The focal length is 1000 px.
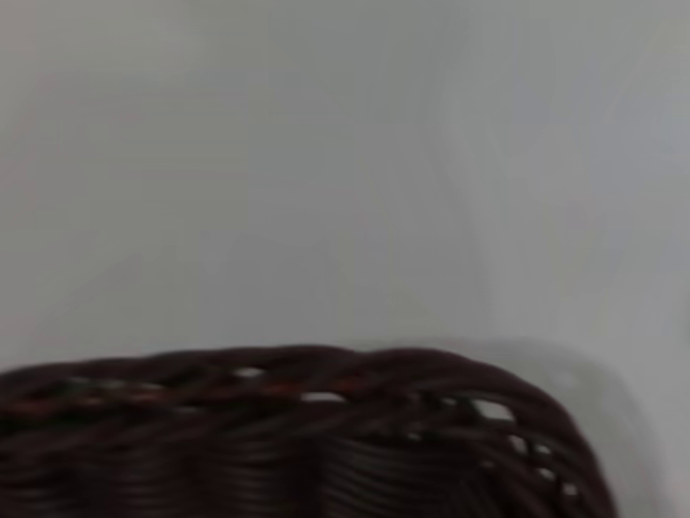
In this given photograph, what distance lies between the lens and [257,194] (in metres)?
0.31

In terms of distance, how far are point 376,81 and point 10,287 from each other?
0.13 metres

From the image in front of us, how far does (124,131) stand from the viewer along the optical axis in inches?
12.38

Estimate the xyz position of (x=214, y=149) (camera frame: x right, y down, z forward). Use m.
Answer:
(-0.040, -0.034, 0.312)

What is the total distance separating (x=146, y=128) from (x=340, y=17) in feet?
0.24

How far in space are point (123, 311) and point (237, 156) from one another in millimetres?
59

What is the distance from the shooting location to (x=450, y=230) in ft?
1.00

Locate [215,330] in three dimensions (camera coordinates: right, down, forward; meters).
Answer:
(-0.038, 0.021, 0.293)

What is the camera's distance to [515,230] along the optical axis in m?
0.31

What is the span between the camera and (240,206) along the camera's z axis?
306 mm

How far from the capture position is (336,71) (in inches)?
12.72

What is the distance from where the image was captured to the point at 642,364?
293 millimetres

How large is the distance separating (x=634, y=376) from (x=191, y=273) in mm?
134

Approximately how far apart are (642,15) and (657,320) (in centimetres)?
10.9

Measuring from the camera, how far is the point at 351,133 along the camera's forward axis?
31.5 cm

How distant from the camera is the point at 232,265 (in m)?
0.30

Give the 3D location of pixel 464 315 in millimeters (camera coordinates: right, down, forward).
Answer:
(35, 17, 296)

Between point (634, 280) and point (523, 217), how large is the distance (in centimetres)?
3.9
